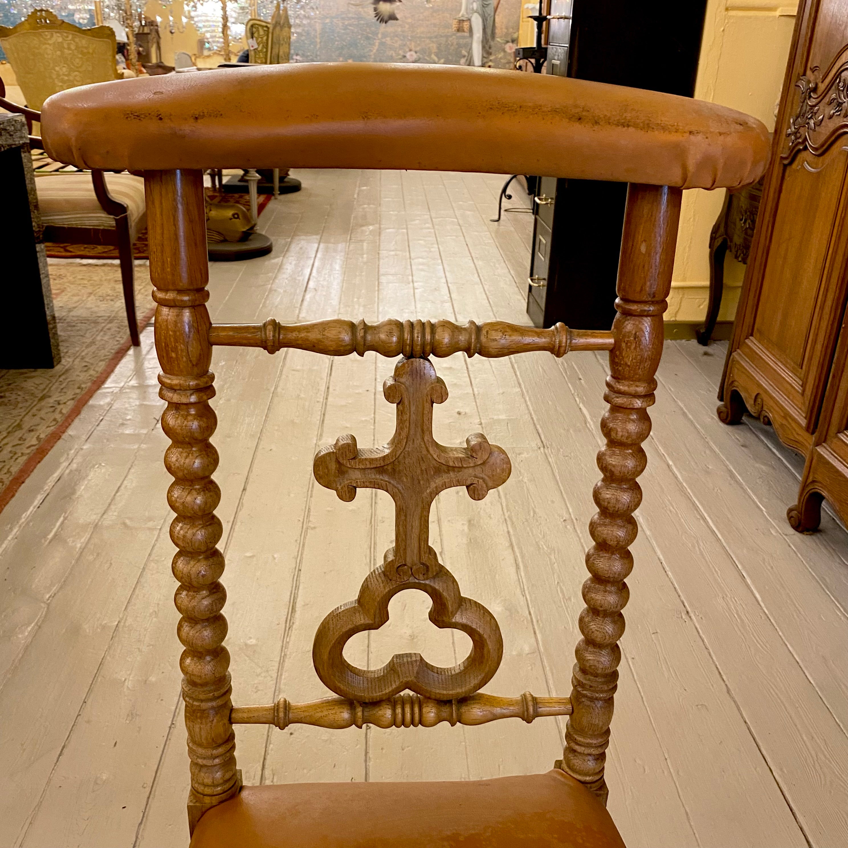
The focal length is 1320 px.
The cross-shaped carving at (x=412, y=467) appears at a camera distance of 956 mm.
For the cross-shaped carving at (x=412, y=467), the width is 139 mm.
